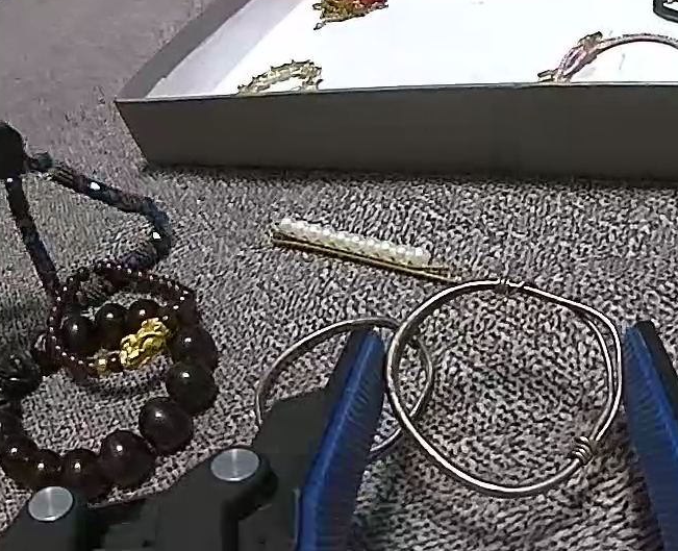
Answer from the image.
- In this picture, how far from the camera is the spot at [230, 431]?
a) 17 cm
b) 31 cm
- a
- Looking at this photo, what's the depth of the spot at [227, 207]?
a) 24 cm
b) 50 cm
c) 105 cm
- a
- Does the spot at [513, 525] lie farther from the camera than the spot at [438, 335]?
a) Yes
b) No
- b
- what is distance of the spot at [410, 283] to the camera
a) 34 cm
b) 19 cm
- b
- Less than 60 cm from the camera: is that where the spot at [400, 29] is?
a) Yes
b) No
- a
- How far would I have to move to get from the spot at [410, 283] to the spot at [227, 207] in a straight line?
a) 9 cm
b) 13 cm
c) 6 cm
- a
